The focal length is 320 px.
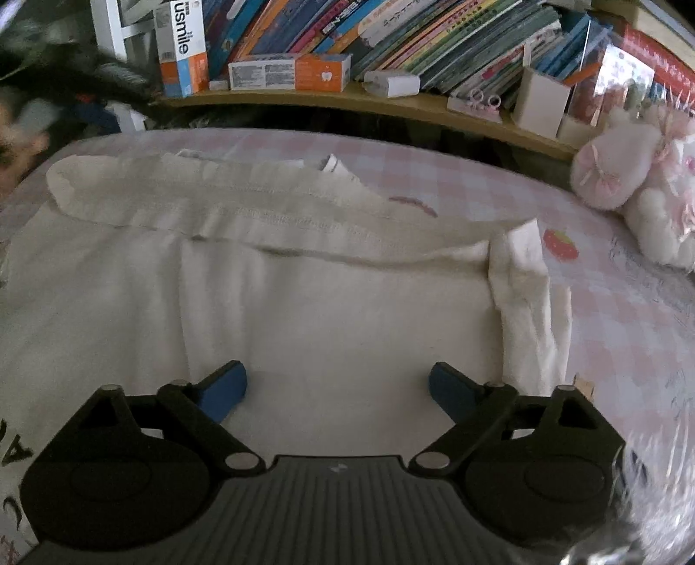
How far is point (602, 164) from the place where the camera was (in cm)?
23.9

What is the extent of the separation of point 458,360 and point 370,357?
0.152 feet

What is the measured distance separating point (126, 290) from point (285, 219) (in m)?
0.12

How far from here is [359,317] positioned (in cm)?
18.0

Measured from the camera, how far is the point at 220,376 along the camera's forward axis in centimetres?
11.1

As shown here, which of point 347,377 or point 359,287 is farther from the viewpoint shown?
point 359,287

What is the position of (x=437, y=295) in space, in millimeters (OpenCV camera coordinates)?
(59, 3, 184)

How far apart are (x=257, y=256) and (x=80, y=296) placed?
14.5cm

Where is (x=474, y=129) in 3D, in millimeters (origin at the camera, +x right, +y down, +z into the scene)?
(155, -178, 308)

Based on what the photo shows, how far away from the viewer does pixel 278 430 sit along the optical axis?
0.460 feet

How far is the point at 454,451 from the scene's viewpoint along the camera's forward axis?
58mm

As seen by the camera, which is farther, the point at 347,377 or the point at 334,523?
the point at 347,377

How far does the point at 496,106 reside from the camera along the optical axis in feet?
1.03

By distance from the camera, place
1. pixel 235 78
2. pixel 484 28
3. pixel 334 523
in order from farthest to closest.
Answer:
pixel 235 78, pixel 484 28, pixel 334 523

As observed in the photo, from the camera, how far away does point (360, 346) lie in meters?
0.17

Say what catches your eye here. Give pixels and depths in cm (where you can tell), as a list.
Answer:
- hem (304, 228): 21.5 cm
- cream shirt (304, 313): 18.4 cm
- folded sleeve (528, 304): 16.3 cm
- pink plush toy (630, 174)

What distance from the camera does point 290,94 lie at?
1.084ft

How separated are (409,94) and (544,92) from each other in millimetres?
161
